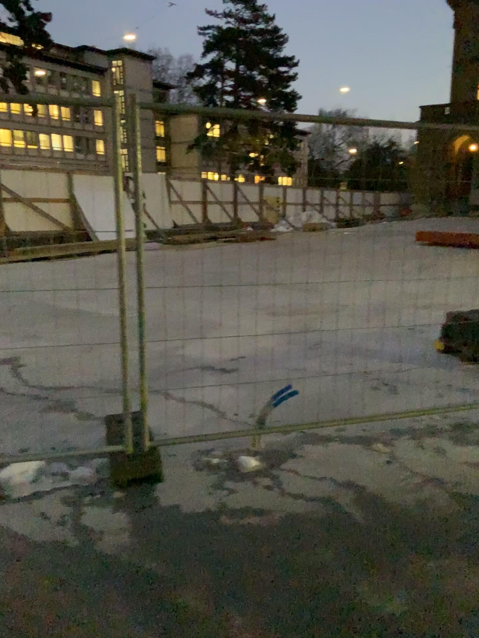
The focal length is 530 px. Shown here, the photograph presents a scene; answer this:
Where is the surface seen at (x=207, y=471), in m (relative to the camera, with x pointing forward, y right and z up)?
(2.98, -0.18, -0.90)

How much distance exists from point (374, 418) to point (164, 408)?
4.88 ft

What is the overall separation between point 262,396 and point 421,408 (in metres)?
1.19

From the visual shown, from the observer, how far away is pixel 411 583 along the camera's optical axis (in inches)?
84.9

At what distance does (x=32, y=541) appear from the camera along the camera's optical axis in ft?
7.72

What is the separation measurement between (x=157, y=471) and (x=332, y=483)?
0.97 metres

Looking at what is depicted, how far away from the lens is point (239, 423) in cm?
361

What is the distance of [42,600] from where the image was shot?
2014 mm

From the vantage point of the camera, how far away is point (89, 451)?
3.05m

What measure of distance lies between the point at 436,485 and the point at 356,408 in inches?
41.4

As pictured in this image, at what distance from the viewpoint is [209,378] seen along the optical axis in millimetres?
4391

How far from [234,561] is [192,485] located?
616mm

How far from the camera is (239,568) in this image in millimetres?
2227

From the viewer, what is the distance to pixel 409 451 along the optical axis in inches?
129

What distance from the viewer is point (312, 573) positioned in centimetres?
221

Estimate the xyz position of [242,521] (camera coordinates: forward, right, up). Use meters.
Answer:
(2.54, 0.02, -1.01)

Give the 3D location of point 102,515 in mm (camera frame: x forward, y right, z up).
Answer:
(2541, -656, -982)
